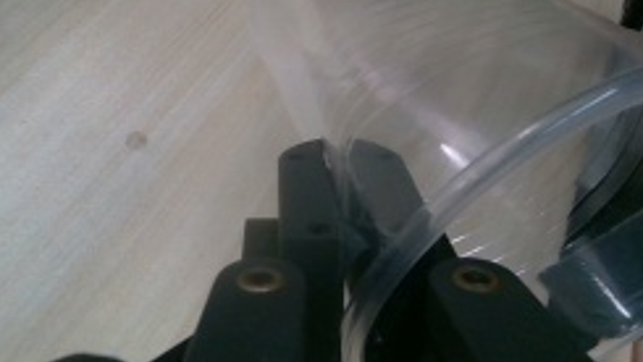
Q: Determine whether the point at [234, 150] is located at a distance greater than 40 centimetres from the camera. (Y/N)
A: N.
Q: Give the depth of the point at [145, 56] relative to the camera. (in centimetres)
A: 18.4 centimetres.
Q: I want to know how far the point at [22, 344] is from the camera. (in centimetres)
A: 14.0 centimetres.
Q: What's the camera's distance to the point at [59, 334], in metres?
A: 0.145 metres.
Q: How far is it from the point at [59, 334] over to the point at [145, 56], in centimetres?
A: 9.1 centimetres.
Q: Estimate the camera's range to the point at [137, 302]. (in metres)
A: 0.156 metres.
